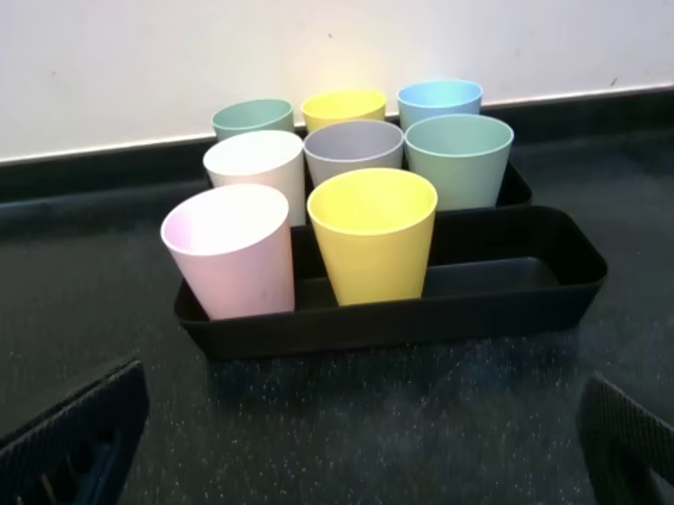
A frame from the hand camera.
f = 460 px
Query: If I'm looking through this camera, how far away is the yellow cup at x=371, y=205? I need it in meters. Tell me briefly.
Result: The estimated depth of the yellow cup at x=371, y=205 from the camera is 0.299 meters.
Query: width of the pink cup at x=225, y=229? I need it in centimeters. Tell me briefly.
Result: The span of the pink cup at x=225, y=229 from edge to edge is 6.5 centimeters.
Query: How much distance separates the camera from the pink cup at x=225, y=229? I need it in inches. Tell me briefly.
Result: The pink cup at x=225, y=229 has a depth from the camera of 11.4 inches.
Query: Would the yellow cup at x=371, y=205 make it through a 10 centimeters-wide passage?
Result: Yes
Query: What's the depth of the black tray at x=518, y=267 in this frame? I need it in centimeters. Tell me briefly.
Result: The black tray at x=518, y=267 is at a depth of 33.4 centimeters.
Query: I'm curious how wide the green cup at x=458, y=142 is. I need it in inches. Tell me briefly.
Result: The real width of the green cup at x=458, y=142 is roughly 2.7 inches.
